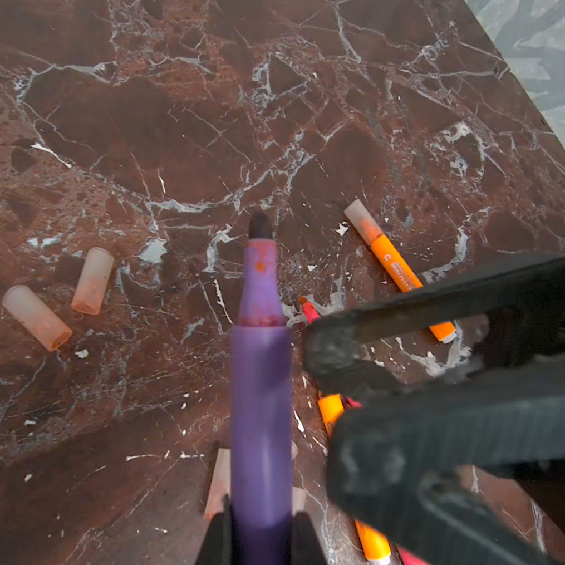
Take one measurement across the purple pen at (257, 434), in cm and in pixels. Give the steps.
Physical span ≈ 1.4 cm
Endpoints: (231, 434), (291, 434)
Span in pixels = 291 - 231 = 60 px
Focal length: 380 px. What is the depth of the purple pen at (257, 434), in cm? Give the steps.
Depth = focal length × physical span / span in pixels = 380 × 1.4 / 60 = 8.9 cm
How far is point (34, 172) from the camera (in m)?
0.245
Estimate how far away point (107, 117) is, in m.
0.277
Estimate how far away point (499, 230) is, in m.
0.392
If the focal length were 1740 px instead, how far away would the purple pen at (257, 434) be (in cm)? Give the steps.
Depth = focal length × physical span / span in pixels = 1740 × 1.4 / 60 = 40.6 cm
